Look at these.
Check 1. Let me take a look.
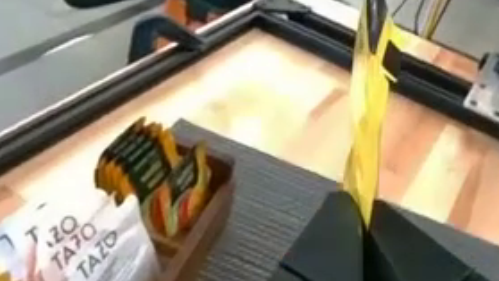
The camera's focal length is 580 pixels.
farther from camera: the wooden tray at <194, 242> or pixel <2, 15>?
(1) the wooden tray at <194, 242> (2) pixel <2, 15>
(2) pixel <2, 15>
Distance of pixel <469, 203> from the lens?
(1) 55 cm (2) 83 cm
(1) 55 cm
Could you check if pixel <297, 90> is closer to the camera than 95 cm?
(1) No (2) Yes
(2) Yes
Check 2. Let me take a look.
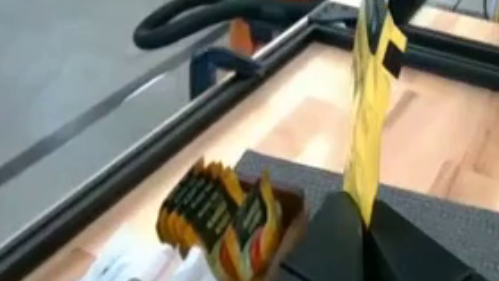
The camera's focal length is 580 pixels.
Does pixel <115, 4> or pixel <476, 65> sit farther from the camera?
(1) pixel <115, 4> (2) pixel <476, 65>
(1) pixel <115, 4>
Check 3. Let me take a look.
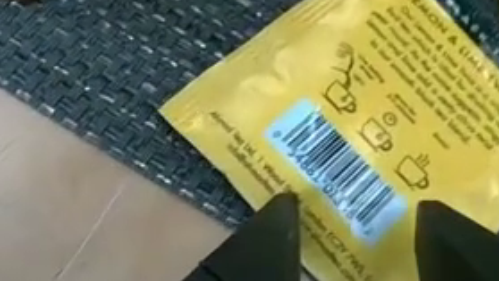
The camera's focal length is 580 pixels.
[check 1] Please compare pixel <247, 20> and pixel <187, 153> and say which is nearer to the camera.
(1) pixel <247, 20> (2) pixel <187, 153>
(2) pixel <187, 153>
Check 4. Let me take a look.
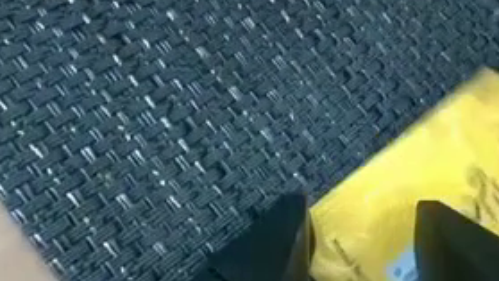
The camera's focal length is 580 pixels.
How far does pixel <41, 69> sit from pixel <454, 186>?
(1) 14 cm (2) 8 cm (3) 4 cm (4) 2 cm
(2) 8 cm
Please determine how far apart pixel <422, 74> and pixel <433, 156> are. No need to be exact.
2 cm
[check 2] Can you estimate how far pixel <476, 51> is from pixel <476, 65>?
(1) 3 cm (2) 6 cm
(1) 3 cm
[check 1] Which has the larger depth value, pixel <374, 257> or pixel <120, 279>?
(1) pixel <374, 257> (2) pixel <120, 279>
(2) pixel <120, 279>
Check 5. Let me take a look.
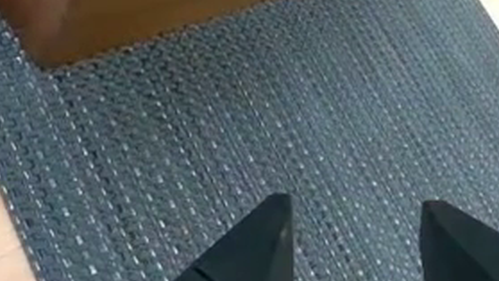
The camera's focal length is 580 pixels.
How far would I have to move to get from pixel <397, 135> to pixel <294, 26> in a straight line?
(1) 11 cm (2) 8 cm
(2) 8 cm
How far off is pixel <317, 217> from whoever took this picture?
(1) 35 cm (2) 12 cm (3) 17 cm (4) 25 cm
(4) 25 cm
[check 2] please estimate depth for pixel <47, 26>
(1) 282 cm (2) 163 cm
(1) 282 cm
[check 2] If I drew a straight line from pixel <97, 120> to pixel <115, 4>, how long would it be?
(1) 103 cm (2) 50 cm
(1) 103 cm
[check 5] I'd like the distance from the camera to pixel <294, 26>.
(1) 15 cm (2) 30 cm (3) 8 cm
(2) 30 cm
